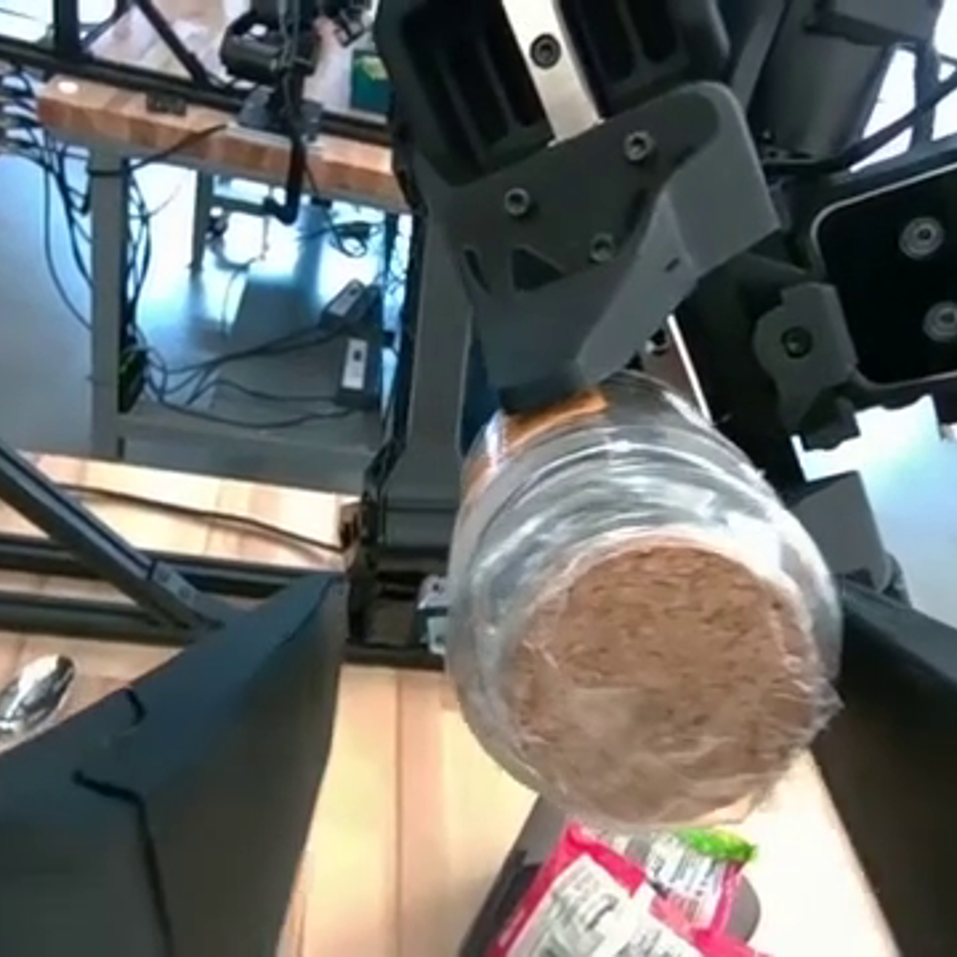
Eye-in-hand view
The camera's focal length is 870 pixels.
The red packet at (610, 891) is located 37 centimetres from the end effector's fingertips.
